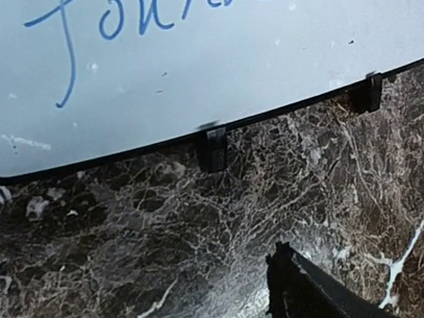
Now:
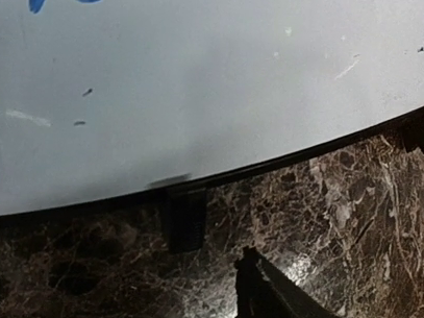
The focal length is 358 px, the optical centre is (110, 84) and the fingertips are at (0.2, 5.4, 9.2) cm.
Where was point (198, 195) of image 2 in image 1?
[221, 134]
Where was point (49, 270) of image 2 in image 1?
[132, 197]
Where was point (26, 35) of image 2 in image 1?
[136, 46]
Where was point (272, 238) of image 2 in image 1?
[268, 169]
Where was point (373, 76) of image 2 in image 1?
[321, 60]
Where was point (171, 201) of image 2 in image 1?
[207, 137]
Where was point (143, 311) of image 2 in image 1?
[193, 219]
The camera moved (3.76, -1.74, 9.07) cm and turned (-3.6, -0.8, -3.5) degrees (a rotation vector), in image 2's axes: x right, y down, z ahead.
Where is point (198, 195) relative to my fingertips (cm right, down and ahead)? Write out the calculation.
In image 1: (221, 134)
Lens distortion: small
Without the rotation = (221, 134) rotated by (3.6, 0.8, 3.5) degrees = (223, 118)
Disparity in y = 118 - 195 = -77 px
Pixels from centre = 118 - 84 = 34 px
Depth = (focal length · move down - pixels from centre · move ahead) / disparity = (358 · (-1.74) - 34 · 9.07) / (-77) = (-622.92 - 308.38) / (-77) = -931.3 / (-77) = 12.1 cm
Right of the camera ≈ 3.1 cm
Down from the camera ≈ 4.0 cm
From the fingertips = (right, down, depth) - fingertips = (3.1, 4.0, 12.1) - (0.2, 5.4, 9.2) = (2.9, -1.4, 2.9) cm
Between the fingers? no
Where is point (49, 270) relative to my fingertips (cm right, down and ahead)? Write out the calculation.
In image 1: (132, 197)
Lens distortion: too large to triangulate
Depth by eye ≈ 12.9 cm
Right of the camera ≈ -2.5 cm
Down from the camera ≈ 7.4 cm
From the fingertips = (right, down, depth) - fingertips = (-2.5, 7.4, 12.9) - (0.2, 5.4, 9.2) = (-2.7, 2.0, 3.7) cm
Between the fingers? no
